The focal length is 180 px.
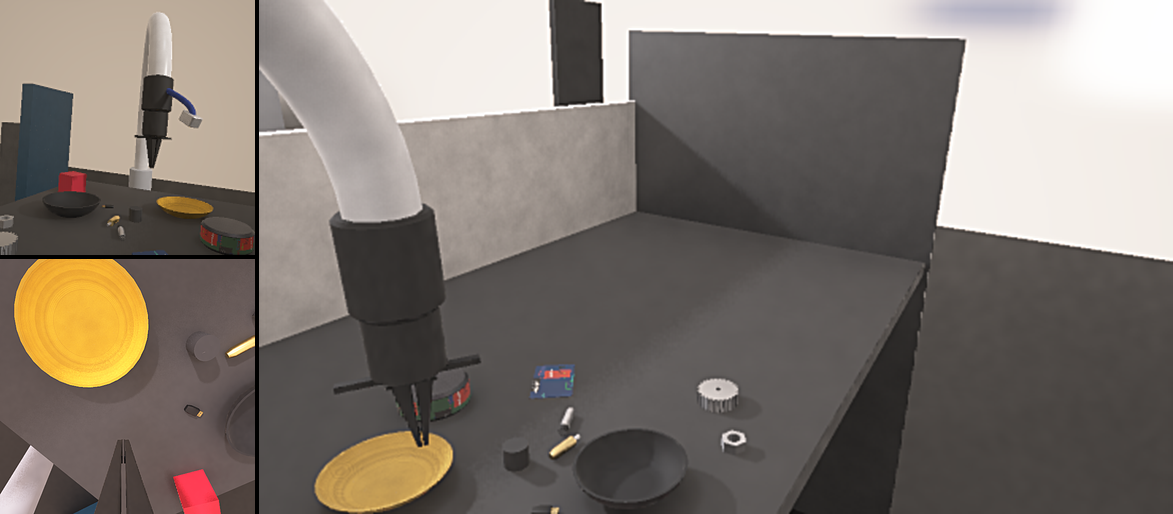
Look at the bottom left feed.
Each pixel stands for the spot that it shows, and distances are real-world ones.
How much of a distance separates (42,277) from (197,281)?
0.481ft

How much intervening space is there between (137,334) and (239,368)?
0.14 m

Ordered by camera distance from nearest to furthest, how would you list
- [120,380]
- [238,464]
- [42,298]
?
1. [42,298]
2. [120,380]
3. [238,464]

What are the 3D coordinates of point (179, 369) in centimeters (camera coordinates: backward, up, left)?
(-21.5, 2.1, -6.4)

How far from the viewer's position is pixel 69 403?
22.7cm

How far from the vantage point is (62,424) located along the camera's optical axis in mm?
240

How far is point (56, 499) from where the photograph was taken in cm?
152.9

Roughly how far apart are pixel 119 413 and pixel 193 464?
0.16m

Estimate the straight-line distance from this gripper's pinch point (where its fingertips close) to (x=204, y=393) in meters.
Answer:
0.14

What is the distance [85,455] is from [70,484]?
144.6 centimetres

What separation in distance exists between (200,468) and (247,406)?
4.97 inches

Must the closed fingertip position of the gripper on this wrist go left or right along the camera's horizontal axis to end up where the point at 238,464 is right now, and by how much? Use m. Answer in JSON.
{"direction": "right", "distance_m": 0.187}

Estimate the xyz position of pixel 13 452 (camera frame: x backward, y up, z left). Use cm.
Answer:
(-128.8, -48.8, 83.4)

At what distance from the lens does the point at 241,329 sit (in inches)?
7.80

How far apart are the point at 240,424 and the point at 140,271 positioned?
0.773 ft

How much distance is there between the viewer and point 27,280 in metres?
0.15

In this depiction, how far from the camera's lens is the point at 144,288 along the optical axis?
0.18 meters

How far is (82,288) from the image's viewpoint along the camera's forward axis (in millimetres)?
170

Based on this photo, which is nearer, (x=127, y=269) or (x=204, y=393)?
(x=127, y=269)

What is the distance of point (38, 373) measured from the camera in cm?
20.8

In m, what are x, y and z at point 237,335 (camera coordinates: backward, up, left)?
(-0.201, 0.058, -0.125)

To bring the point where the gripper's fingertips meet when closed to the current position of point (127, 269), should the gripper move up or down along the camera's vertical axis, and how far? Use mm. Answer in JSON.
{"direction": "up", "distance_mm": 157}

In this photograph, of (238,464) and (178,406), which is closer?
(178,406)

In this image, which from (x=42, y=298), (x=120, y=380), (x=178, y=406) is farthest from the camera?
(x=178, y=406)

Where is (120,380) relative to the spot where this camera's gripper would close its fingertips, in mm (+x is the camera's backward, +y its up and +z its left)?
(-77, 52, 5)

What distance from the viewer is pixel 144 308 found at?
0.16m
